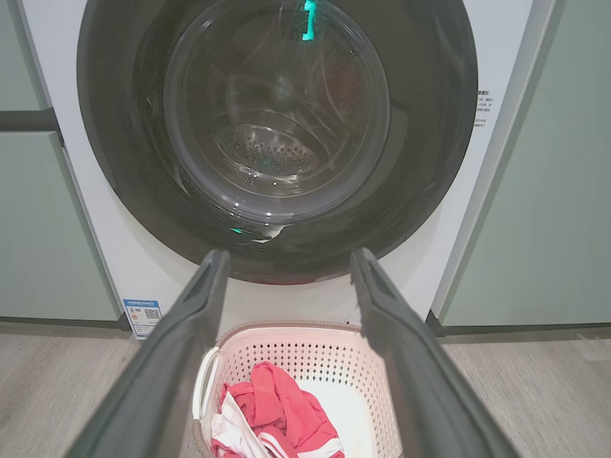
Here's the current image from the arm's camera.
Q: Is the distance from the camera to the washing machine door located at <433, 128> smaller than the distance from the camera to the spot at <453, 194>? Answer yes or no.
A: yes
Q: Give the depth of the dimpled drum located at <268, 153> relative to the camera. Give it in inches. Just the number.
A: 18.5
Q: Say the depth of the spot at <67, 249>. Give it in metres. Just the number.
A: 0.523
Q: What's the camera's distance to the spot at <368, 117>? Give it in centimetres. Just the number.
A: 42.2
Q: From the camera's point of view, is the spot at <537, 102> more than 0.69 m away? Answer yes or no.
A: no
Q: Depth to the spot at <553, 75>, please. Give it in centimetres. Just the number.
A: 39.6
